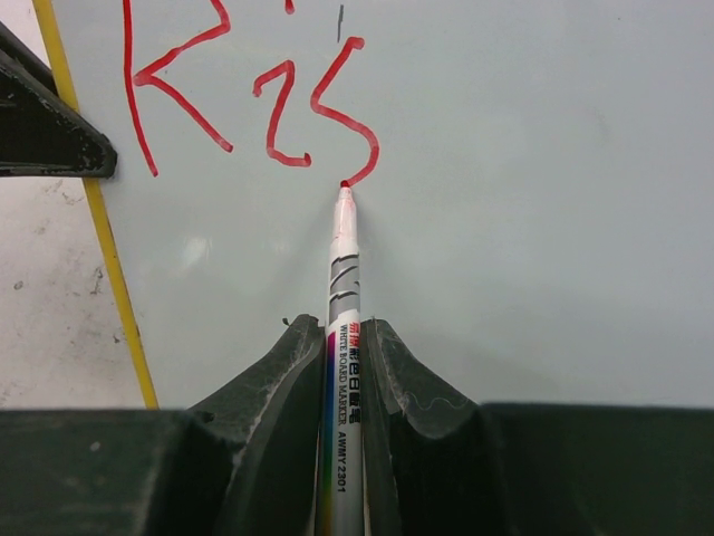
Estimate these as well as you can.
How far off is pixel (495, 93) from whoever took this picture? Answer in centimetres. Looks like 16.6 centimetres.
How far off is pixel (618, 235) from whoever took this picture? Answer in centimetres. Looks like 18.6 centimetres.
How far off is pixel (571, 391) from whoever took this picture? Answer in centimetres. Looks like 21.7 centimetres.
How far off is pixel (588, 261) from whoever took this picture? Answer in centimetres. Looks like 19.1 centimetres.
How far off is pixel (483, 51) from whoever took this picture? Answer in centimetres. Looks like 16.1 centimetres.
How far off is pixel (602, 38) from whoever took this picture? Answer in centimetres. Looks like 15.8 centimetres.
